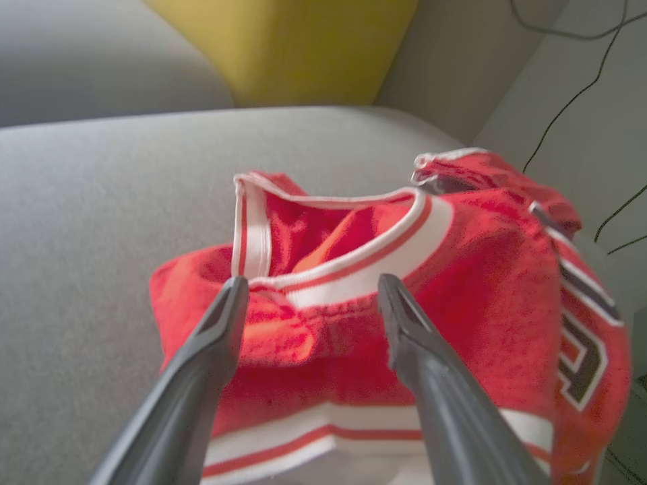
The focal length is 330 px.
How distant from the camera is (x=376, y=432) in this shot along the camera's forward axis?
4.60 inches

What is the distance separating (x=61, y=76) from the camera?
0.38m

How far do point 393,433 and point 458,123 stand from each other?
2.231 ft

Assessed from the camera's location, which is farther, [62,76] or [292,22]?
[292,22]

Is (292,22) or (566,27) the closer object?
(292,22)

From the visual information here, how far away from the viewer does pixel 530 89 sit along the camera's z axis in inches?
28.57

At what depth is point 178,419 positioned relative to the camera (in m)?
0.06

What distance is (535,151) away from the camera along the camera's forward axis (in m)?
0.77

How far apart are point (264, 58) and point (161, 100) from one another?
0.18 meters

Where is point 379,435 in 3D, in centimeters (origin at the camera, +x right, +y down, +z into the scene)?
(2.0, 6.7, 11.7)

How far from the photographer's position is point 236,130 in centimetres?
35.4

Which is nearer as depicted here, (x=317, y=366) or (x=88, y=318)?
(x=317, y=366)

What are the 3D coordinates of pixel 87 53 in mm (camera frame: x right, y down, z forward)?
(-321, -258, 416)

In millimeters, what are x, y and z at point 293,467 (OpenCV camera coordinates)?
(-10, 77, 113)

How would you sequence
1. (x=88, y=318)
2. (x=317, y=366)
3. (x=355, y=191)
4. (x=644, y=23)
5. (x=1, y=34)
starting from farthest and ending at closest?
(x=644, y=23)
(x=1, y=34)
(x=355, y=191)
(x=88, y=318)
(x=317, y=366)

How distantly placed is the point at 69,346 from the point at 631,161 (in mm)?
951

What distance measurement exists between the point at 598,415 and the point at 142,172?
12.42 inches

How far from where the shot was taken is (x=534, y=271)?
5.38 inches

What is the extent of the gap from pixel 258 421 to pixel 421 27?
0.73m

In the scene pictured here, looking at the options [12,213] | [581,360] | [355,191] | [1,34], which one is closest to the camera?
[581,360]

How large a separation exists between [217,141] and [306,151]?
95 millimetres

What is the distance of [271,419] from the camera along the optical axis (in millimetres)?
119

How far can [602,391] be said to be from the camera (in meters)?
0.14
